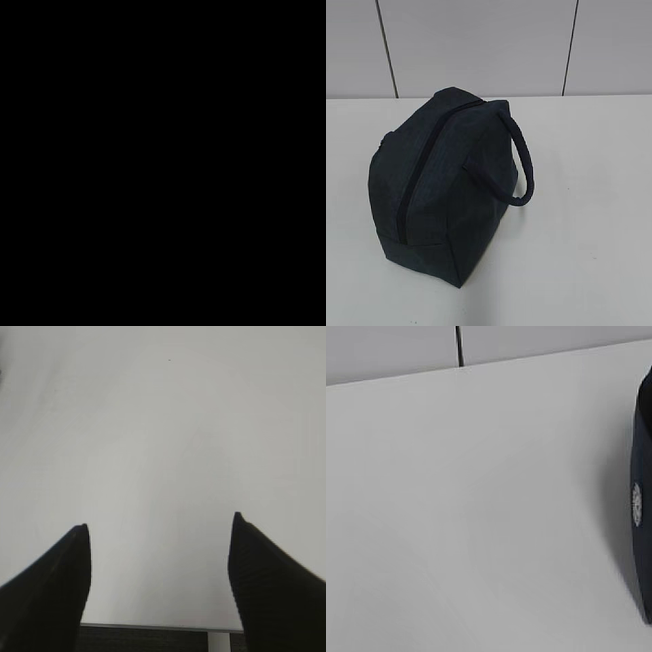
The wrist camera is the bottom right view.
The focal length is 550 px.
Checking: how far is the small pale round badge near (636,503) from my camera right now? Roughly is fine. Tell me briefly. Approximately 43 cm.
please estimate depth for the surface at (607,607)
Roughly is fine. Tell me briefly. 43 cm, roughly.
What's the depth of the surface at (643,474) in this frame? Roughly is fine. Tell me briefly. Looks like 41 cm.
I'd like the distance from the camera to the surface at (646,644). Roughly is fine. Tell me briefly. Approximately 40 cm.
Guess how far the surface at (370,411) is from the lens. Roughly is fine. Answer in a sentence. It's roughly 62 cm from the lens.
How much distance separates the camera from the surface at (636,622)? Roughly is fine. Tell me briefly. Somewhere near 42 cm.
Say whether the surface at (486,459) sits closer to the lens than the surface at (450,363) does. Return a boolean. True
